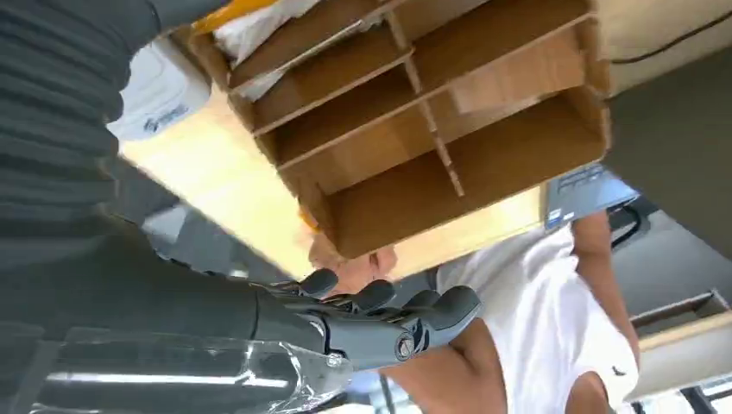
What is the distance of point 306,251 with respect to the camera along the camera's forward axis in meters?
0.53

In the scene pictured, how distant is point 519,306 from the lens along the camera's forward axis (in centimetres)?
63.7

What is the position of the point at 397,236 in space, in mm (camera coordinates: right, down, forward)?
(22, 19, 266)

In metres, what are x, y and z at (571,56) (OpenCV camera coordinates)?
(0.125, -0.093, 0.226)

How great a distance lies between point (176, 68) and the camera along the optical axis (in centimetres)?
24.6

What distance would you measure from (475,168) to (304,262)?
0.35 meters

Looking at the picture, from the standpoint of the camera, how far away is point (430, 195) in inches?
10.68

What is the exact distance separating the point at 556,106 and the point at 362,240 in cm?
17.1

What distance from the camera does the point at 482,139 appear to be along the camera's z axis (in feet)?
0.91

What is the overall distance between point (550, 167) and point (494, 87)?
6.5cm

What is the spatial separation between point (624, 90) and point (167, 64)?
442 mm

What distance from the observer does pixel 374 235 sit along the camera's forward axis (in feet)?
0.90

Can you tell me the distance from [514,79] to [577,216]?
43.8 centimetres

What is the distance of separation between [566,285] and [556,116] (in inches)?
20.12

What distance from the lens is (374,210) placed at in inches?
11.20

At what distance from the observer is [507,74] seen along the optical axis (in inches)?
9.42

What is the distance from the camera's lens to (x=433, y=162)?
285 mm

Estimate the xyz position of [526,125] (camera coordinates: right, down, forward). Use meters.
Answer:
(0.116, -0.061, 0.271)
